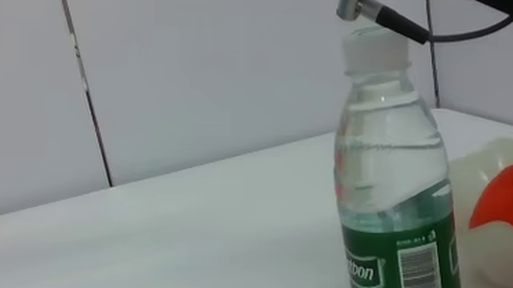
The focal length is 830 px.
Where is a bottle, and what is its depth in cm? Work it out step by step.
Position in the image: (393, 168)
Endpoints: (338, 204), (450, 190)
Apparent size = √((450 - 338)² + (204 - 190)²) = 113 px
True size ≈ 5.7 cm
Distance from the camera = focal length × true size / apparent size = 830 × 5.7 / 113 = 41.9 cm
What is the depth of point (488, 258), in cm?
48.8
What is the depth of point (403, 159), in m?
0.41
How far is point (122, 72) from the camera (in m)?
0.90
